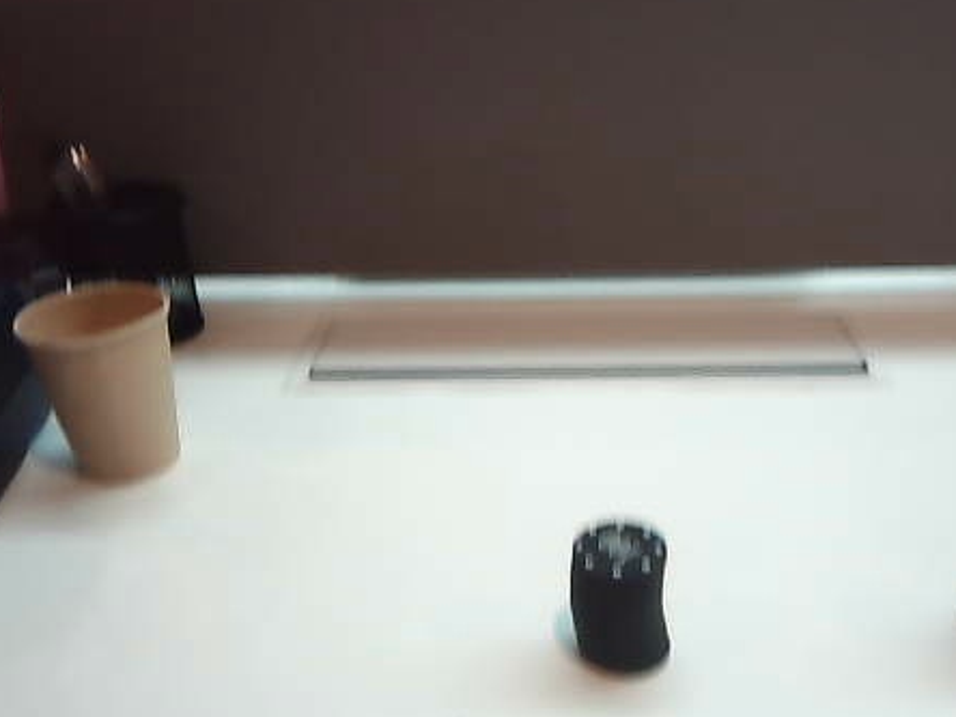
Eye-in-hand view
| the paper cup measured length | 10.8cm |
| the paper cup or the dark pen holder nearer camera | The paper cup |
